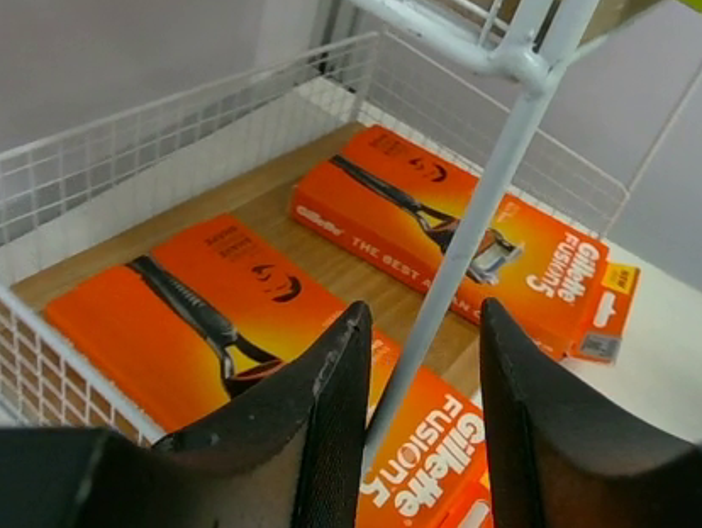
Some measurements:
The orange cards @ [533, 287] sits 14 in from the camera.
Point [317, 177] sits 15 in from the camera.
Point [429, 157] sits 17 in from the camera.
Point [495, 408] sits 4 in from the camera.
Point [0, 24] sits 12 in from the camera.
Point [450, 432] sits 11 in from the camera.
